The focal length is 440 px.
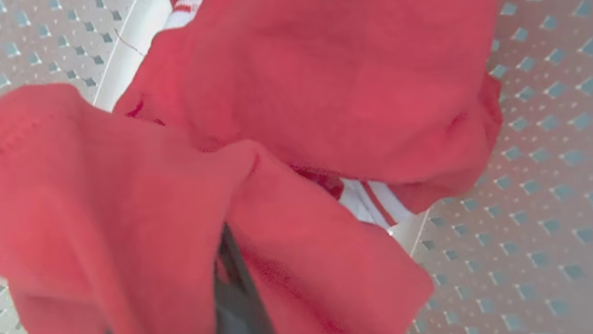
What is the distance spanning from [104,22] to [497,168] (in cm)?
19.6

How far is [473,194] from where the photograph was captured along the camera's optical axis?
205mm

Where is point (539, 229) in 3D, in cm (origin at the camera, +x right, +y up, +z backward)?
(8.5, -2.3, -17.2)

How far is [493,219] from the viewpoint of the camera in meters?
0.191

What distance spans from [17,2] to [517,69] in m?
0.200

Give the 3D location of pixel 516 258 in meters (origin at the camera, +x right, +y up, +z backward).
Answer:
(0.080, -0.034, -0.176)

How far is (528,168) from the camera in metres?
0.182

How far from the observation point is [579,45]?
168 millimetres

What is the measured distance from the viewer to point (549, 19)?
177 millimetres

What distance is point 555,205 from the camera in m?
0.168

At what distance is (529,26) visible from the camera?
185 mm

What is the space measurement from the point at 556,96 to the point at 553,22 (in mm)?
26

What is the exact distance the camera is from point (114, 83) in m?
0.227

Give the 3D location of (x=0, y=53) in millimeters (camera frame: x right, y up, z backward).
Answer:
(-118, 47, -157)

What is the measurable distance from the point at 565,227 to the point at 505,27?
8.3 centimetres

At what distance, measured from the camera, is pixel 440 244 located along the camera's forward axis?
0.702 ft
